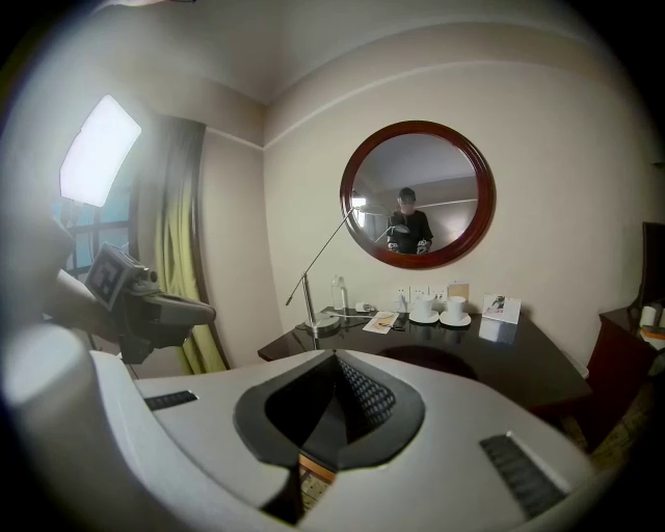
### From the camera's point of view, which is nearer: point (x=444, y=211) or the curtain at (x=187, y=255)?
point (x=444, y=211)

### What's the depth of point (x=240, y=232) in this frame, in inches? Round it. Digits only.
44

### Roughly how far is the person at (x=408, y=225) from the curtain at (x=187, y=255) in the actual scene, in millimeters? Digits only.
1297

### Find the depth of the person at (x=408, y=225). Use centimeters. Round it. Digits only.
72

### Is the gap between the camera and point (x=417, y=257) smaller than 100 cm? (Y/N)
Y.

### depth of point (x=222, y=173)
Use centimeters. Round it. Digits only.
96

